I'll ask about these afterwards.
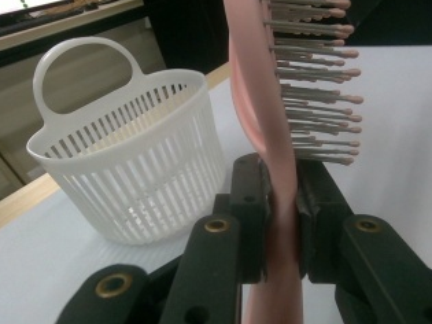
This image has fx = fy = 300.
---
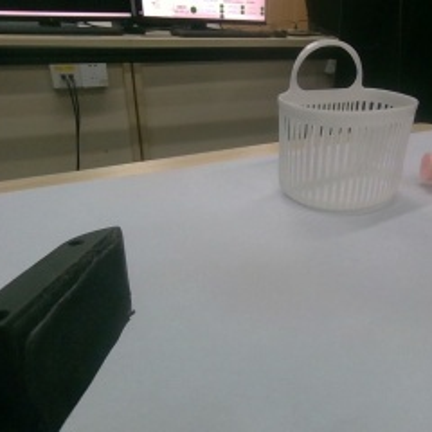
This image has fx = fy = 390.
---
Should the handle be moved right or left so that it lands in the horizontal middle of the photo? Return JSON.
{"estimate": "left"}
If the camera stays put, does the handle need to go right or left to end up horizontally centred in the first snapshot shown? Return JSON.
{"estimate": "right"}
